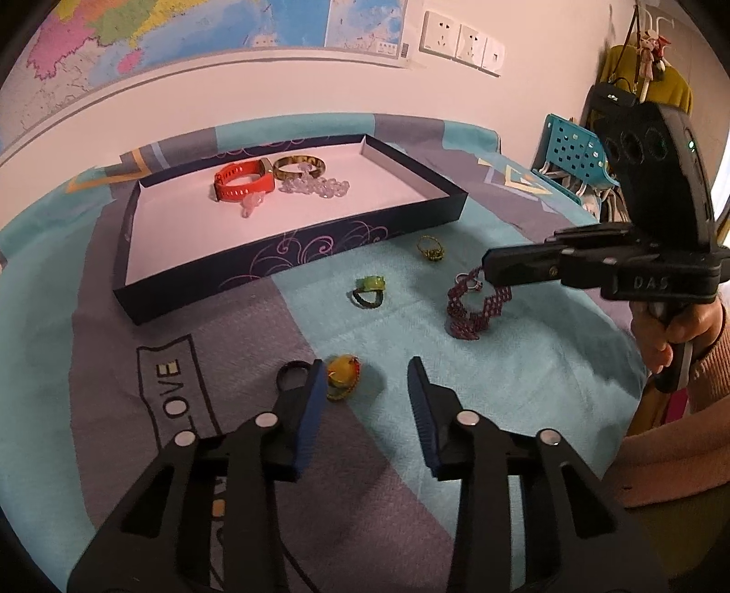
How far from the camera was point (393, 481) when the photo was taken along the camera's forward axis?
0.11m

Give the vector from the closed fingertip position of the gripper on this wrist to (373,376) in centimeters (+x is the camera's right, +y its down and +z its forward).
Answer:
(0.4, 0.9, 1.4)

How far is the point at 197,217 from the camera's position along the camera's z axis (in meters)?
0.22

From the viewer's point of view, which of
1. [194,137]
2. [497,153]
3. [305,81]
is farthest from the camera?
[497,153]

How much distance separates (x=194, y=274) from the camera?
14.4cm

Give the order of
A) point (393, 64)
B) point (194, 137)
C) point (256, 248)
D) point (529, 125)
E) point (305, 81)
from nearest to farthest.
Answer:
point (256, 248), point (194, 137), point (305, 81), point (393, 64), point (529, 125)

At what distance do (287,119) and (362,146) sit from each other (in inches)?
4.78

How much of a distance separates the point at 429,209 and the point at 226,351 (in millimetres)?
191

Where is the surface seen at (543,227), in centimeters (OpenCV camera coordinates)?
(22.6, -8.7, 30.2)

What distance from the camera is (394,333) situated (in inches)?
6.53

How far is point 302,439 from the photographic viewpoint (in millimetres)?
73

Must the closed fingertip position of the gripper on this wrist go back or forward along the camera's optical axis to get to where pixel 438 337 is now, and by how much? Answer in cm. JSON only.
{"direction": "forward", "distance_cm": 3.7}

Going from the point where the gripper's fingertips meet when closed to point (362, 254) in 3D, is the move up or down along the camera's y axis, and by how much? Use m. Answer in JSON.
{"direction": "up", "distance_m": 0.065}

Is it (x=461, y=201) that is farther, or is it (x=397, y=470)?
(x=461, y=201)

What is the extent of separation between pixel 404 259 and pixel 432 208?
58 mm

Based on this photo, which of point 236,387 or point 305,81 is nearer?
point 236,387

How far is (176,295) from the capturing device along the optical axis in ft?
0.47

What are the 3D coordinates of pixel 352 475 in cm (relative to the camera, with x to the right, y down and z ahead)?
(-0.6, 8.1, 10.7)

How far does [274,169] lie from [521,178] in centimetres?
41.8

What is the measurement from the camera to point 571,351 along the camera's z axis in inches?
6.72

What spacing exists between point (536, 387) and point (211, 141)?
1.439 ft

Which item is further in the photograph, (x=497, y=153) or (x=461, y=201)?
(x=497, y=153)

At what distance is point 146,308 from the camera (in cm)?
13.4

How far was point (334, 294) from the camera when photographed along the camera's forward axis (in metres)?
0.18

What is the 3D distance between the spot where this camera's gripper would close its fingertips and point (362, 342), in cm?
2.9

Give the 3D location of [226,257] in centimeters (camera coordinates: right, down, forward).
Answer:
(-8.3, -2.2, 15.1)

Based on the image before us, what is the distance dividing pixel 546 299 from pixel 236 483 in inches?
9.74
